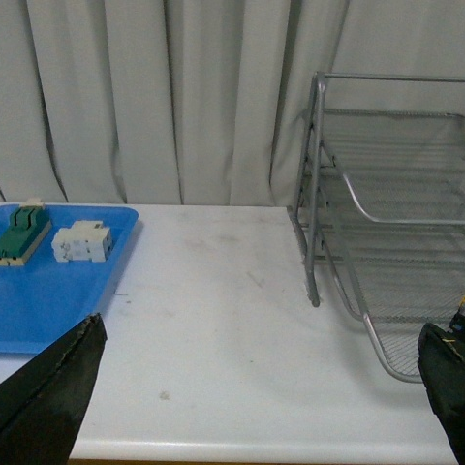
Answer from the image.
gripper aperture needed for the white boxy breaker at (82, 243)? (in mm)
84

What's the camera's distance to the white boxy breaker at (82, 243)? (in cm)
56.8

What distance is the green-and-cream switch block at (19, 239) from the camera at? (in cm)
57.8

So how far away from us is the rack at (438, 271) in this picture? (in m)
0.570

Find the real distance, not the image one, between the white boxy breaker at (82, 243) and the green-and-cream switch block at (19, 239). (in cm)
10.0

